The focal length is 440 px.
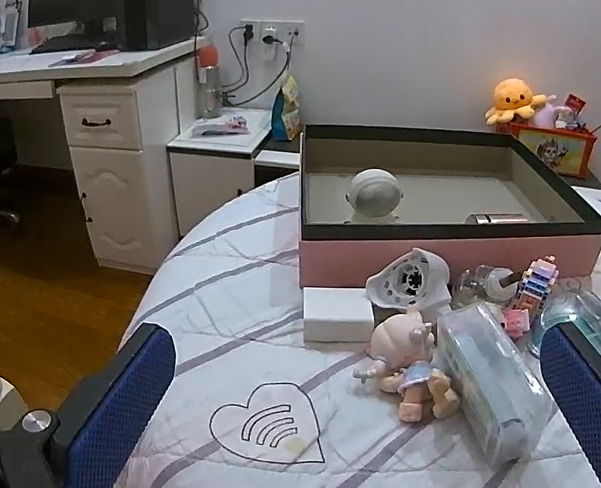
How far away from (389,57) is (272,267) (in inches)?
50.95

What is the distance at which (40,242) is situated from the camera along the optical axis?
1627mm

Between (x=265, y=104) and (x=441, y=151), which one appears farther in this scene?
(x=265, y=104)

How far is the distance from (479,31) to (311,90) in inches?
25.71

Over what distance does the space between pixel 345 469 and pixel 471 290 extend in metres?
0.171

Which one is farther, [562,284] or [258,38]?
[258,38]

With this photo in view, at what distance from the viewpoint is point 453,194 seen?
498 millimetres

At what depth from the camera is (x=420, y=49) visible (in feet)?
4.577

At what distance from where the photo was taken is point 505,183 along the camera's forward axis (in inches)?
20.58

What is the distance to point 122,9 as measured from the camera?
46.71 inches

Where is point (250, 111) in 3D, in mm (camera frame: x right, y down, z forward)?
(-193, -491, 1592)

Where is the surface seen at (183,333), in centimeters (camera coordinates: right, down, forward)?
(-8.7, 6.6, 31.1)

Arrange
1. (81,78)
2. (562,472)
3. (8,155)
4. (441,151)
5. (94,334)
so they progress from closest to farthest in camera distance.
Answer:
(562,472), (441,151), (81,78), (94,334), (8,155)

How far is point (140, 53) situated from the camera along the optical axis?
123.6cm

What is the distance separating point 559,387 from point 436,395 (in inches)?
6.25

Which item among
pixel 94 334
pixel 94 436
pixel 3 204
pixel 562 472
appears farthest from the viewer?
pixel 3 204

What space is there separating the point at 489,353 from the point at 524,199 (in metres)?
0.328

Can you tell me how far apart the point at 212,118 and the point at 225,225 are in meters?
1.210

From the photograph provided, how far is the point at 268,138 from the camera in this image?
1.471 meters

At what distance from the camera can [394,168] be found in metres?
0.545

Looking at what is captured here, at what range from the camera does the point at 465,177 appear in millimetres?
539

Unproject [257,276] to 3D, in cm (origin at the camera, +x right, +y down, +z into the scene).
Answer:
(-3.7, 2.8, 37.0)

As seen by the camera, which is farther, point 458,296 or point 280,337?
point 458,296
